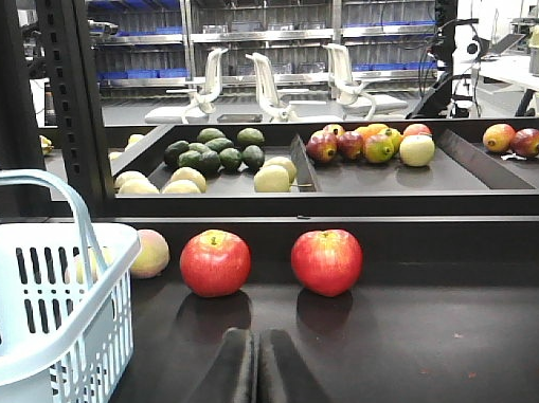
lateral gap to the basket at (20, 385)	Left by 6.2 inches.
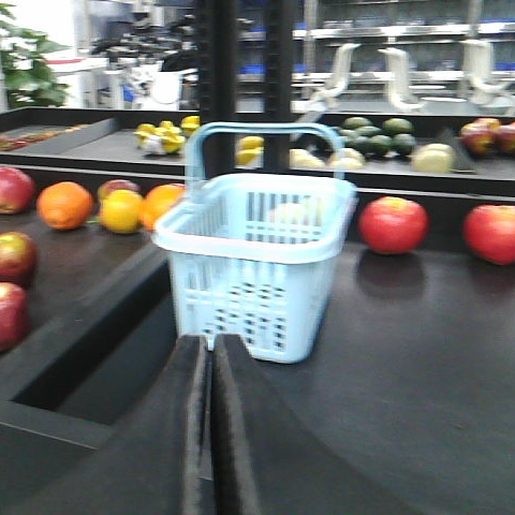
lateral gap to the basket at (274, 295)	Right by 2.8 inches.
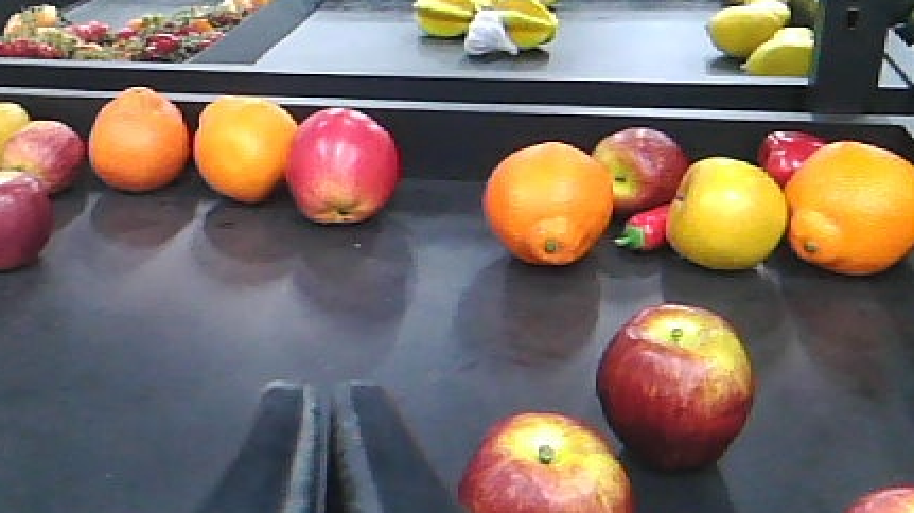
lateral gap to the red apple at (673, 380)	Right by 7.1 inches.
